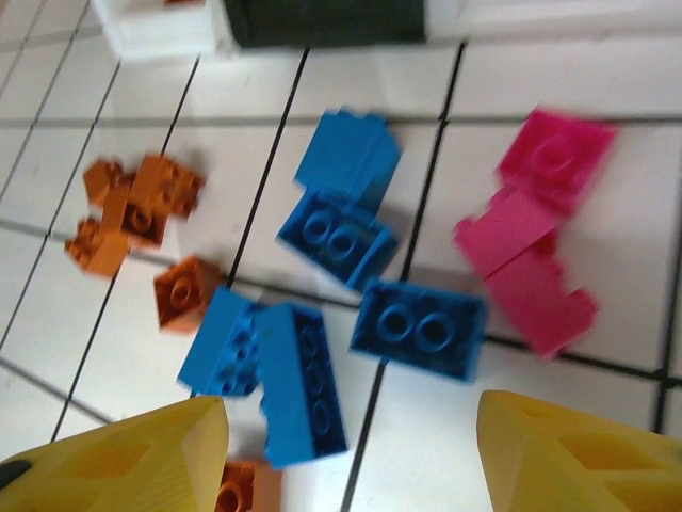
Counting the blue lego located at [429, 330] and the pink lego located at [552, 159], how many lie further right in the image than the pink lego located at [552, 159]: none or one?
none
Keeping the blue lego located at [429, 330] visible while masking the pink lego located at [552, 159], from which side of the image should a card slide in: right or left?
right
